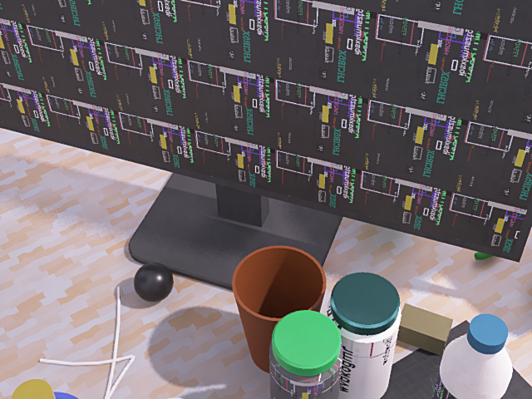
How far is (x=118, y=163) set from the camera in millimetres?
1001

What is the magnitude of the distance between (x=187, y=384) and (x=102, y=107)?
308 mm

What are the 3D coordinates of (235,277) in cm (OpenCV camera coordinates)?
(-2.8, 7.2, 72.9)

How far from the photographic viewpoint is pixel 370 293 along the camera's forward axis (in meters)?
0.682

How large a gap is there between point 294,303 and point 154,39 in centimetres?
29.7

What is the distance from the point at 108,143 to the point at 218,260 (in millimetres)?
182

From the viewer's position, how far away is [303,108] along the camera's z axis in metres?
0.743

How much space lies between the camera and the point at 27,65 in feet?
2.761

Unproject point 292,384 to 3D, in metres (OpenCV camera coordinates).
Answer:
(0.022, 0.155, 0.656)

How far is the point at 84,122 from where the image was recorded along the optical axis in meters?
0.875

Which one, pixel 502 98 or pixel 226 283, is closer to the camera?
pixel 502 98

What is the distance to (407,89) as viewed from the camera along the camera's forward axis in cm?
68.4

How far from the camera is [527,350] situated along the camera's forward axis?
80.1 centimetres

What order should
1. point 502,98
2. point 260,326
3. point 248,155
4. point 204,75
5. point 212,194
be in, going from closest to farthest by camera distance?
point 502,98 < point 260,326 < point 204,75 < point 248,155 < point 212,194

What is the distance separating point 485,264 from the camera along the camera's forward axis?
0.878 metres

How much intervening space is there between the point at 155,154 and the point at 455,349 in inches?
15.69

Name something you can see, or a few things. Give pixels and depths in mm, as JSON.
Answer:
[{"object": "bottle", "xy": [475, 362], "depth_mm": 625}, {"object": "jar", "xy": [305, 357], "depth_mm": 643}]
